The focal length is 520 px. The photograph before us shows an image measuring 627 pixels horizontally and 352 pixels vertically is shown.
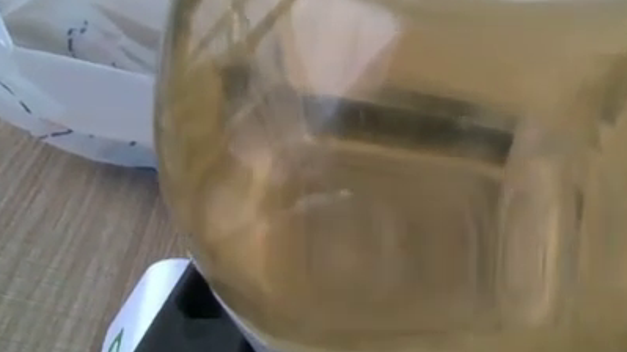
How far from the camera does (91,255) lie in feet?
0.682

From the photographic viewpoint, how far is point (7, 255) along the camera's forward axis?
7.54 inches

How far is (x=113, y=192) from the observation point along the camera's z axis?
0.770 feet

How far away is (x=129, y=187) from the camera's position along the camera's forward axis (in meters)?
0.241

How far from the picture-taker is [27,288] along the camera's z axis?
0.187 meters

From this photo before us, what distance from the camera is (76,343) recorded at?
0.181 m

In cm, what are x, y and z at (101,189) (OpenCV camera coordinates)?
(-9.0, 0.6, 23.3)

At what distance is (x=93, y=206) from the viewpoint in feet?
0.738

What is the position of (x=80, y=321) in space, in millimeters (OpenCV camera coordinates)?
(-80, 51, 187)

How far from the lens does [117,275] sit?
0.206 metres

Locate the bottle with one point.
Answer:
(481,142)
